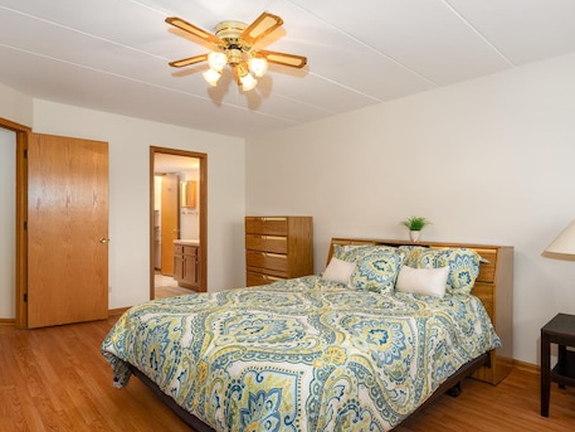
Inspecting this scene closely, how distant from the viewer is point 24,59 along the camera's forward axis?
10.4ft

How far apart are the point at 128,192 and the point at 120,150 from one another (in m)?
0.52

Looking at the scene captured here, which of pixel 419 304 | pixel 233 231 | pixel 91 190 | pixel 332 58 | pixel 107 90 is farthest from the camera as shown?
pixel 233 231

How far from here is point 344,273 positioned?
325 cm

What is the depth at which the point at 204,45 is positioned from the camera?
2.72m

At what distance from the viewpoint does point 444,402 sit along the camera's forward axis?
2372mm

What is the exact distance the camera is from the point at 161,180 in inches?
328

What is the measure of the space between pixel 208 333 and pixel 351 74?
7.86ft

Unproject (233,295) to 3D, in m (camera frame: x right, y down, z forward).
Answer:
(-0.39, 0.60, 2.80)

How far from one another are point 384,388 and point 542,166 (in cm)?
223

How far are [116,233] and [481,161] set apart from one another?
4.26 metres

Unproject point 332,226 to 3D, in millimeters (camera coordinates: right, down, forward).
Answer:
(572, 128, 4490)

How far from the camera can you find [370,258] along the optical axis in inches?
121

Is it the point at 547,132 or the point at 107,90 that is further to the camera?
the point at 107,90

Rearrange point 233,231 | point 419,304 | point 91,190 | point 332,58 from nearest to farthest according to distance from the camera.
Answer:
point 419,304
point 332,58
point 91,190
point 233,231

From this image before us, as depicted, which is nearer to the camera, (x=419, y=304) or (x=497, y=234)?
(x=419, y=304)

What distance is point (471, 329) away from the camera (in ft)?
7.79

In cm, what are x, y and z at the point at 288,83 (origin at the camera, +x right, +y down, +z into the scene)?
(3, -122, 346)

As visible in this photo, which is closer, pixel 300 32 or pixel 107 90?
pixel 300 32

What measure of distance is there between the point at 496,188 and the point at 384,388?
216 centimetres

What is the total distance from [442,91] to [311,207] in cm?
210

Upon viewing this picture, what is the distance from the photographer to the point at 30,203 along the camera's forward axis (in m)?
4.20

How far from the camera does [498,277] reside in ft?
8.61
